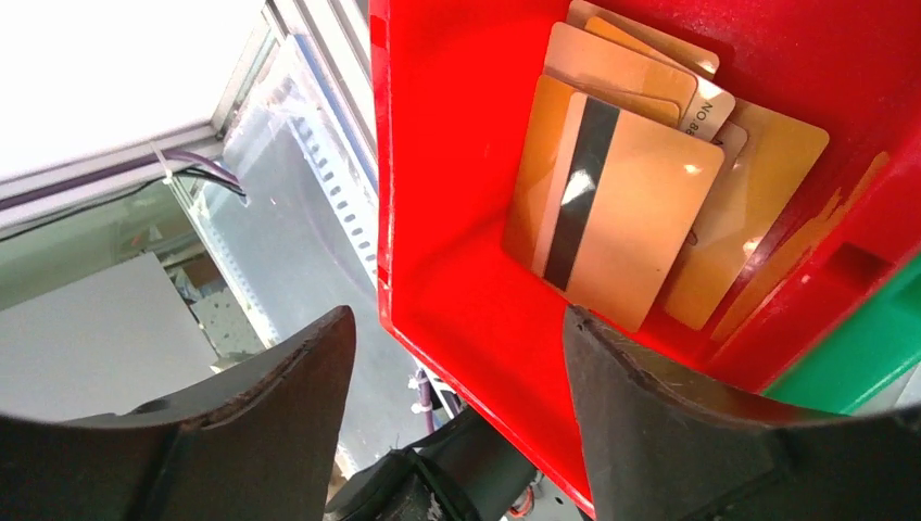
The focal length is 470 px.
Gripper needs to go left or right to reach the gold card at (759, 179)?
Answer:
Right
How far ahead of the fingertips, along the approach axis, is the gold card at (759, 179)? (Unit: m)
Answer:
0.026 m
